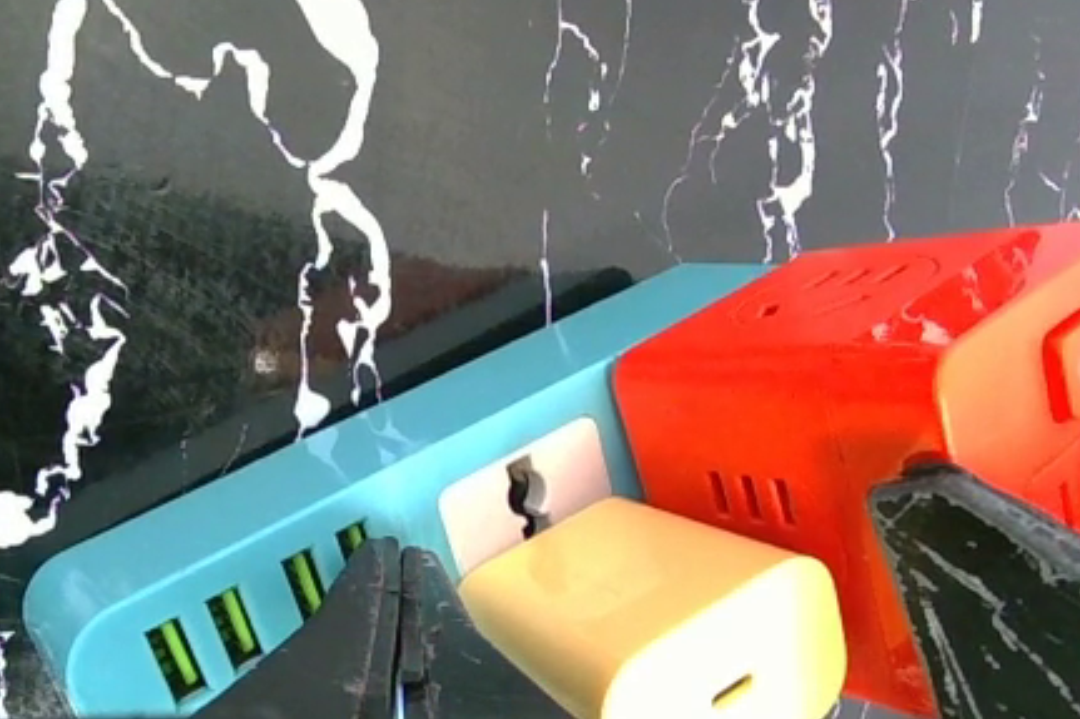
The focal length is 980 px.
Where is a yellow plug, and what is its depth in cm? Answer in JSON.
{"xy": [680, 632], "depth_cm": 12.6}
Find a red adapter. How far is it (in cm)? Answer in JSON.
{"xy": [1008, 351], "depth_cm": 12.4}
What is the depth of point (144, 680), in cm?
13.7
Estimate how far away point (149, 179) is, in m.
0.159
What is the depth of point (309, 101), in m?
0.173
